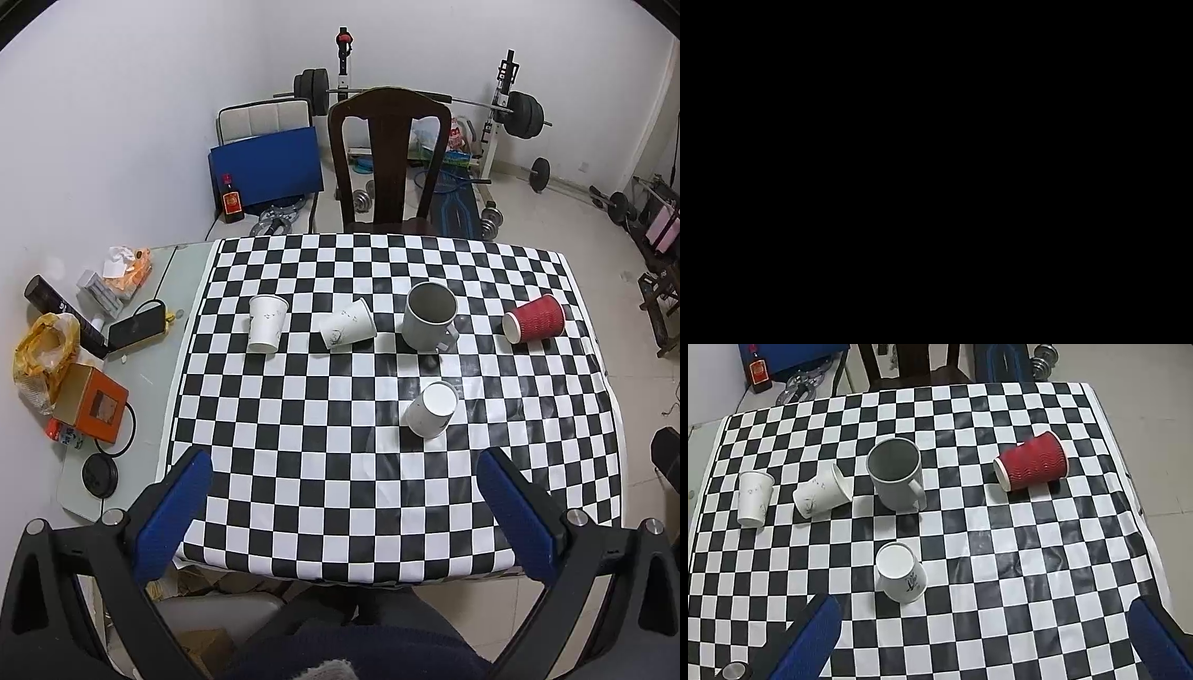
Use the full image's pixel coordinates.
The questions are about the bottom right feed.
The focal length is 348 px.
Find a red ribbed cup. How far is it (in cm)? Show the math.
Pixel: (1032, 460)
Edge pixels: (996, 474), (1064, 452)
Span in pixels = sqrt((1064 - 996)**2 + (474 - 452)**2) = 71 px
Real span ~ 11.8 cm
Distance from the camera = focal length * real span / span in pixels = 348 * 11.8 / 71 = 57.8 cm
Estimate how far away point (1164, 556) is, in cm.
130.4
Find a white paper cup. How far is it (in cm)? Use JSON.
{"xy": [753, 497], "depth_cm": 49.8}
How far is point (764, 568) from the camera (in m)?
0.493
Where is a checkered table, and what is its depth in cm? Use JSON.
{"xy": [986, 651], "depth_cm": 46.1}
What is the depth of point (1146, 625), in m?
0.100
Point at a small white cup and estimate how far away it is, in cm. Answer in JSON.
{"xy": [902, 572], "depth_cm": 42.9}
